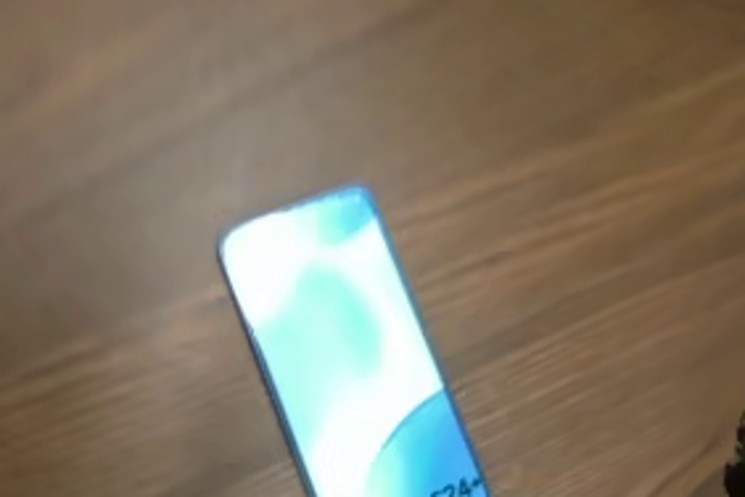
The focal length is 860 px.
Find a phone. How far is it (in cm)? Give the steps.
Position in the image: (371, 421)
Edge pixels: (277, 408), (430, 350)
Apparent size = √((430 − 277)² + (408 − 350)²) = 164 px
Physical size ≈ 7.4 cm
Depth = focal length × physical size ÷ apparent size = 860 × 7.4 ÷ 164 = 38.8 cm
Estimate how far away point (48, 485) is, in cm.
35.2
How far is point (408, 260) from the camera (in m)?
0.41
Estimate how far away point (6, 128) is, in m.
0.38
